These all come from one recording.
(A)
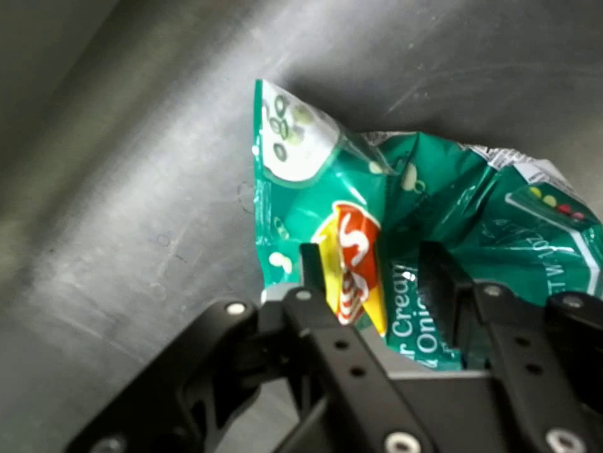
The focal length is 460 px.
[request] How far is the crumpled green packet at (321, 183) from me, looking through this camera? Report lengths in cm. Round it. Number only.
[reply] 15
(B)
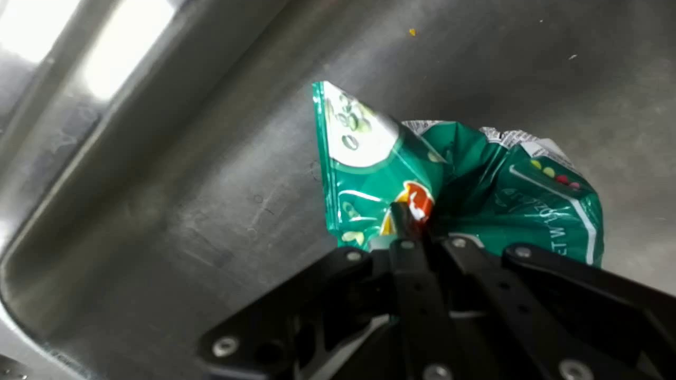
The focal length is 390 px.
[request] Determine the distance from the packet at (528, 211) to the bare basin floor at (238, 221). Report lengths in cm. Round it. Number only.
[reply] 22
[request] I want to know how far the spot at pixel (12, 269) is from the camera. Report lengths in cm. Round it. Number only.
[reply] 19
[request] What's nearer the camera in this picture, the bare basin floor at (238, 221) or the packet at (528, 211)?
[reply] packet
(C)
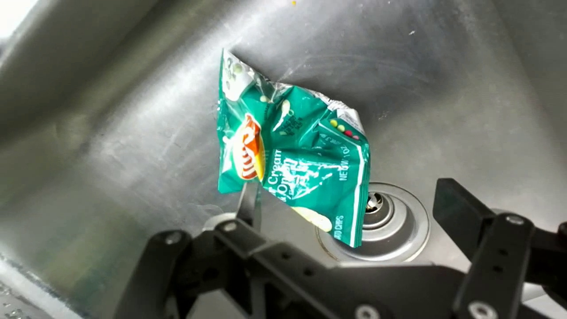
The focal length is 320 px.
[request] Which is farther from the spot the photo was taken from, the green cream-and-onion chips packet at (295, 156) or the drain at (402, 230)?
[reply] drain
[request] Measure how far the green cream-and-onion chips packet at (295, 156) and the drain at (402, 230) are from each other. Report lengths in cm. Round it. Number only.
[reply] 18
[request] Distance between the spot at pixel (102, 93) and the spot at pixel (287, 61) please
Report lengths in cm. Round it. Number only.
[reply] 16
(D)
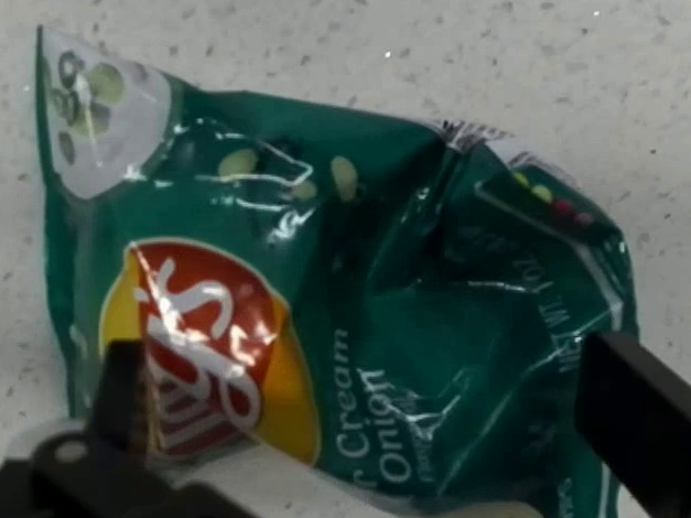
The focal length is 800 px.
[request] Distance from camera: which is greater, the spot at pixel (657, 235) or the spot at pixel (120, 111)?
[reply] spot at pixel (657, 235)
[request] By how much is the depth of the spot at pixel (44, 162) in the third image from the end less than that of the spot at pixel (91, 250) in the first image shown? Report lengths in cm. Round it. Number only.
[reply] 9
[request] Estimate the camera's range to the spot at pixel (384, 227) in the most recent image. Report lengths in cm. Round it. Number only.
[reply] 17
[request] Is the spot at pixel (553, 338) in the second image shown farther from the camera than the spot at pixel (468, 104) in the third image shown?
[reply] No
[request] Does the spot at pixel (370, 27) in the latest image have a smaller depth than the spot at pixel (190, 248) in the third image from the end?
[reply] Yes
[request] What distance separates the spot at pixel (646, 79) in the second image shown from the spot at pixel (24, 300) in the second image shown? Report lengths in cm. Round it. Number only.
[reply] 37
